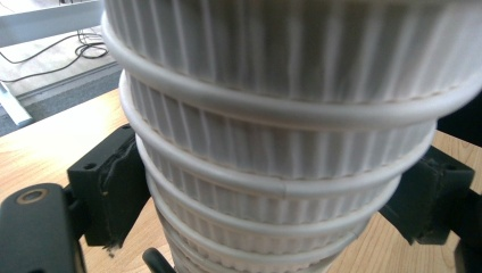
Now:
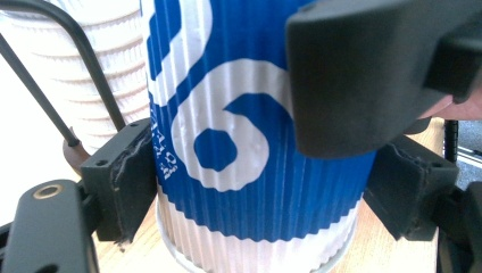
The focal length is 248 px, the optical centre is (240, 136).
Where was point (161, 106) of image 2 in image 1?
moved
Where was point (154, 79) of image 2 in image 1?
moved
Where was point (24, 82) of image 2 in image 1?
out of view
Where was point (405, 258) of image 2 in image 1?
out of view
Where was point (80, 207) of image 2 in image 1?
on the gripper
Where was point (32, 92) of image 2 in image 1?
out of view
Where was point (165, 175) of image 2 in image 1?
on the gripper
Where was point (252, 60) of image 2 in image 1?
out of view
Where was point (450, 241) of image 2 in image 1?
on the gripper
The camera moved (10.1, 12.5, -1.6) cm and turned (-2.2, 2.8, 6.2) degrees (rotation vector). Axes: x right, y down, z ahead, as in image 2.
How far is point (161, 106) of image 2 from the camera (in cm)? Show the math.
In image 1: it moved, so can't triangulate
Estimated depth ≈ 6.3 cm
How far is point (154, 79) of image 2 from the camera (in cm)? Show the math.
In image 1: it moved, so can't triangulate
Estimated depth ≈ 6.2 cm
